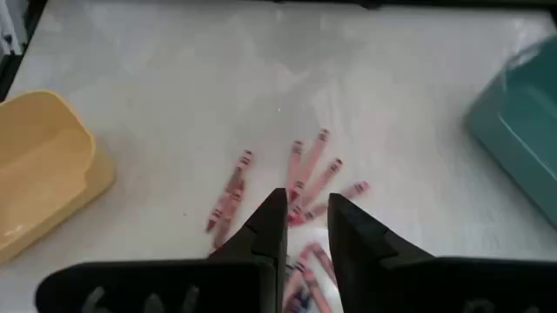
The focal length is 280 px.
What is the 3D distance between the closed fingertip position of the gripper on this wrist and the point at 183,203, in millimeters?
220

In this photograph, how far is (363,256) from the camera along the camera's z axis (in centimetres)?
7.2

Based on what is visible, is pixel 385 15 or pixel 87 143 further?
pixel 385 15

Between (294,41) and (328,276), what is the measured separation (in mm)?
310

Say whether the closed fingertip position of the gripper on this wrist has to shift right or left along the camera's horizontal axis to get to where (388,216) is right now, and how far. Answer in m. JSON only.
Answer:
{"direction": "right", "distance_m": 0.109}

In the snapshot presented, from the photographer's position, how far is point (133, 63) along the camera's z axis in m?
0.359

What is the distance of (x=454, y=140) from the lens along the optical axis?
35.1 cm

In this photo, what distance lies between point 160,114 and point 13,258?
0.634 ft

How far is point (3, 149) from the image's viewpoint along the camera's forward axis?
0.885 ft

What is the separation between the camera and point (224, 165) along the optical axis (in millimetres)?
319

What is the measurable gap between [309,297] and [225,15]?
385mm

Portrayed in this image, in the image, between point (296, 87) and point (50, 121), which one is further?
point (296, 87)

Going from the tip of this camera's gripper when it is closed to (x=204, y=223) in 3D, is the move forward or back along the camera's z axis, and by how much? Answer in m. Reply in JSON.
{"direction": "forward", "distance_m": 0.179}

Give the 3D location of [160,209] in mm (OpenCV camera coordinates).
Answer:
(-123, 54, 290)

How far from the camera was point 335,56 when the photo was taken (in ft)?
1.302

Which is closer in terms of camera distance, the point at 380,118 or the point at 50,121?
the point at 50,121

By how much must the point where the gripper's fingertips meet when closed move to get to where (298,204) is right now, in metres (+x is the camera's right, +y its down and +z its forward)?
(0.010, 0.032, 0.195)

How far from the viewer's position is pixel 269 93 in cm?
36.4

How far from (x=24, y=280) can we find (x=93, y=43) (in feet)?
0.926

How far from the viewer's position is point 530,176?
0.286 m

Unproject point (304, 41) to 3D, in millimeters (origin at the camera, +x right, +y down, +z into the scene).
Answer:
(35, -166, 402)

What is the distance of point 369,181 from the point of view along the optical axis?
0.325m

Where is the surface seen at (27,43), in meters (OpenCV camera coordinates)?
(-0.316, -0.142, 0.350)

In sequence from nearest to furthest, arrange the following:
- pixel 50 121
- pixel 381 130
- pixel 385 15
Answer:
pixel 50 121, pixel 381 130, pixel 385 15

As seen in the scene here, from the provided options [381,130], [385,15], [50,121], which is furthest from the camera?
[385,15]

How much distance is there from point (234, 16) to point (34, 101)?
0.269m

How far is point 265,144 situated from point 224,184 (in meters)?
0.068
